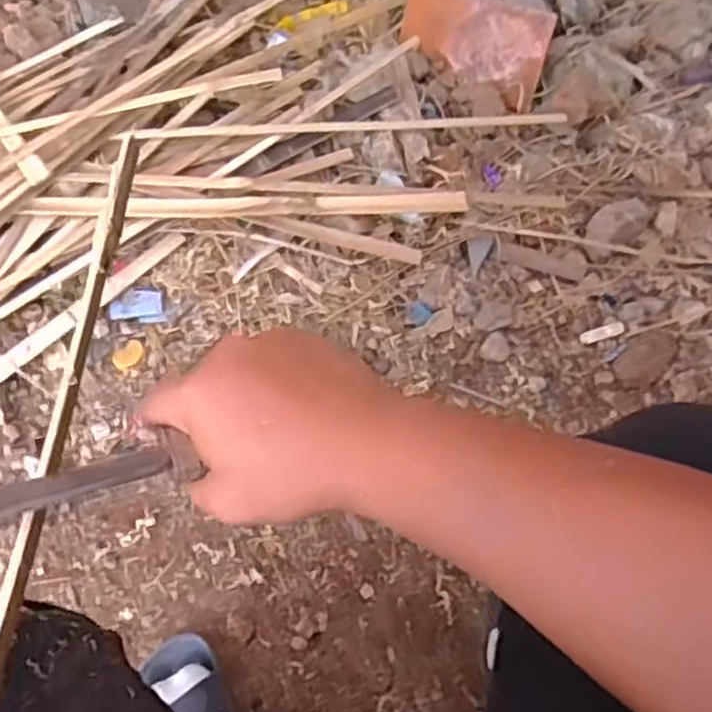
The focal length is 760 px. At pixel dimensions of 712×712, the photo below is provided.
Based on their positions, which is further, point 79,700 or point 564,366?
point 564,366

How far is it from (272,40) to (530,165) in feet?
1.39

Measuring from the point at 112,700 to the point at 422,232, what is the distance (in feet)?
2.22

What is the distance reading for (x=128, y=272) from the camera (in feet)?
3.02

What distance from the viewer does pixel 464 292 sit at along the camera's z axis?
0.94 metres

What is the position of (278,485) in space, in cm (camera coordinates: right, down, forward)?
(-3.6, 6.0, 35.5)

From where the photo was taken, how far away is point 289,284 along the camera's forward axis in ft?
3.02

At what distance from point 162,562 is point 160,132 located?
51.9 cm

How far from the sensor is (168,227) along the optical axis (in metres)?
0.93

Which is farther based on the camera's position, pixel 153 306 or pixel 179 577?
pixel 153 306

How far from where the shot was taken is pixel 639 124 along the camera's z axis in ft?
3.39

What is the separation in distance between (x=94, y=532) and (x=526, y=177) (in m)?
0.67

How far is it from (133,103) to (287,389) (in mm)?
682

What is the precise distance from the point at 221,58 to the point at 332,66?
0.545ft

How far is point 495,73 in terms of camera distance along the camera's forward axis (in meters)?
1.01

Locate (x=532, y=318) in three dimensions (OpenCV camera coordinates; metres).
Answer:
(0.214, -0.046, 0.928)

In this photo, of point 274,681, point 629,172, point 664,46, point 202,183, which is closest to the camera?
point 274,681

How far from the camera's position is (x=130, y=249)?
92.4 centimetres

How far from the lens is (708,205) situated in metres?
1.00

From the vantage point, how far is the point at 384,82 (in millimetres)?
998

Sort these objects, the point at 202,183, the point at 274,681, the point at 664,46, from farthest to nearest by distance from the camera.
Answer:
the point at 664,46
the point at 202,183
the point at 274,681

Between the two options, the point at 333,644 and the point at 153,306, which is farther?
the point at 153,306

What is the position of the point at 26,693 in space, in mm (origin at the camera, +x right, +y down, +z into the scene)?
(-156, 160, 358)
